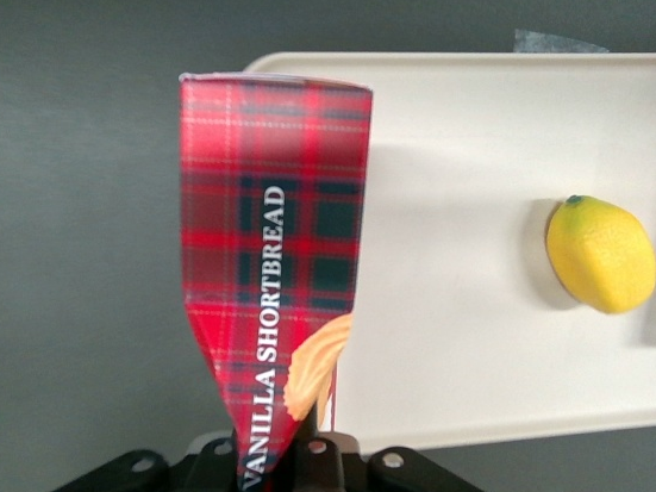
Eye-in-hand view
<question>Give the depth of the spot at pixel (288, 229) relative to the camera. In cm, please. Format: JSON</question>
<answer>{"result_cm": 10}</answer>
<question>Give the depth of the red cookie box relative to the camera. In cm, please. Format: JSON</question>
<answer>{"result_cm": 10}</answer>
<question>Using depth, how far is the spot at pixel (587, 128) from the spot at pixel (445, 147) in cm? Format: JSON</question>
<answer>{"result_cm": 10}</answer>
